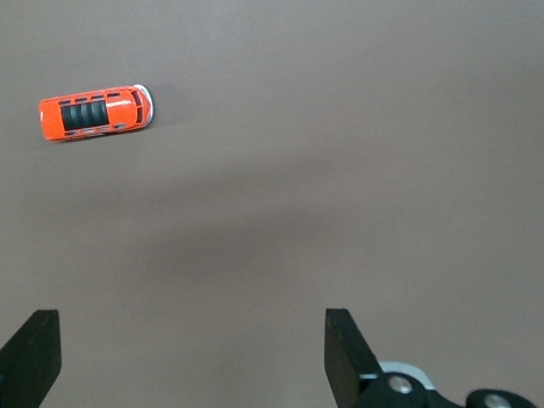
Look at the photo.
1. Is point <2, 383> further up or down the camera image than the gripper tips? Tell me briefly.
In the camera image, point <2, 383> appears further down.
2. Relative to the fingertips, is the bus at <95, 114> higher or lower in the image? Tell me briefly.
In the image, the bus at <95, 114> appears higher than the fingertips.
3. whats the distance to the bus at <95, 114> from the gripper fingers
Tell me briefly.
Roughly 369 millimeters.
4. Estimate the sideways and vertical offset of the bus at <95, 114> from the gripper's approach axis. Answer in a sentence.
Move 129 millimeters to the left and 68 millimeters up.
